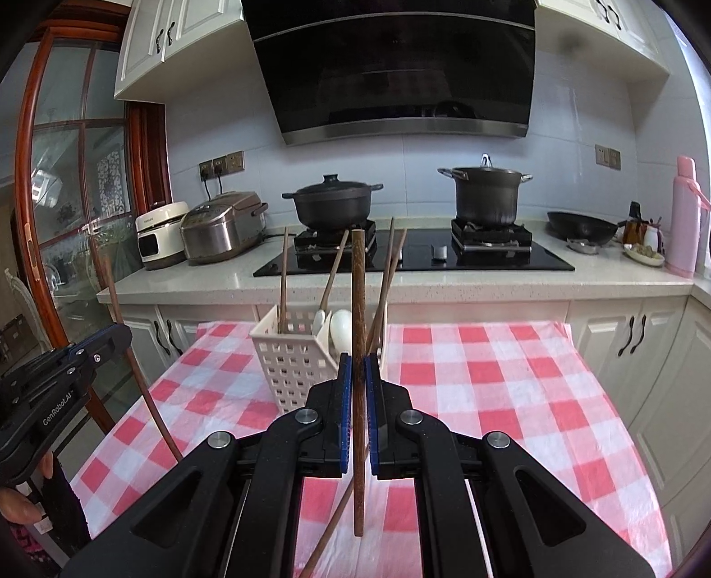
I'd like the distance from the camera to the spot at (554, 391). A rough figure will do.
327 mm
Can you measure the spot at (458, 195) to the spot at (403, 498)? A rough figure will do.
755 mm
Judging from the image, how far is the spot at (232, 222) from the spot at (433, 236)? A rough figure will do.
660 mm
Determine the distance from the spot at (554, 391) to the spot at (525, 219). A rough figure will do.
880 mm
Less than 400 mm from the camera: is that where the spot at (525, 219) is?
No
Is the spot at (232, 222) less than 340 mm away from where the picture was taken?
No
i need the depth for the spot at (403, 498)
A rough figure will do.
230 mm
distance from camera to the spot at (433, 236)? A rough figure will do.
864 mm
